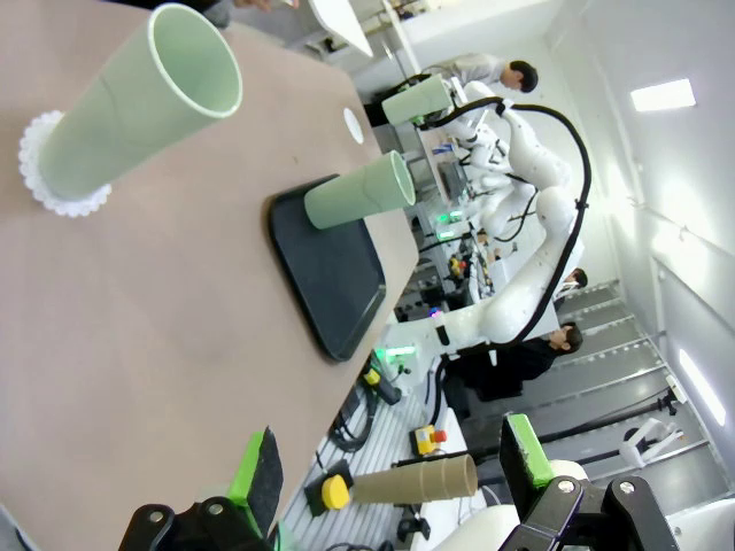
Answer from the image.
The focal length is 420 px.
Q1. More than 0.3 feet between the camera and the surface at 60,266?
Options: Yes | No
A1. Yes

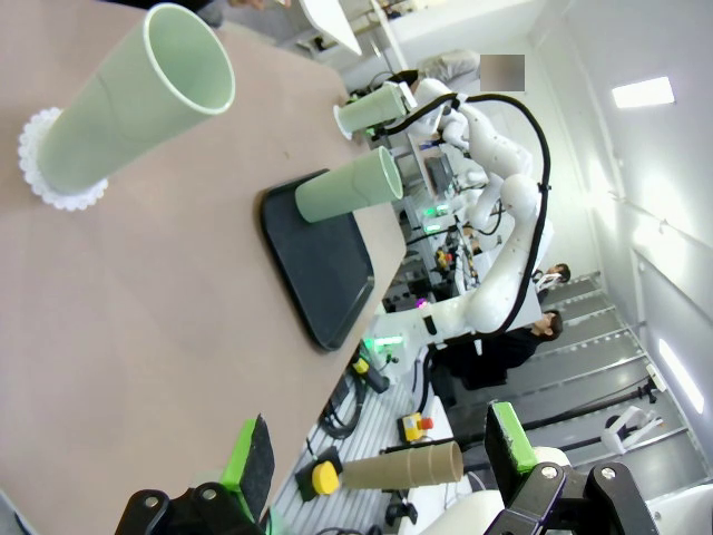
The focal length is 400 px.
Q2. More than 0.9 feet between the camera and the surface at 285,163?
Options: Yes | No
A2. Yes

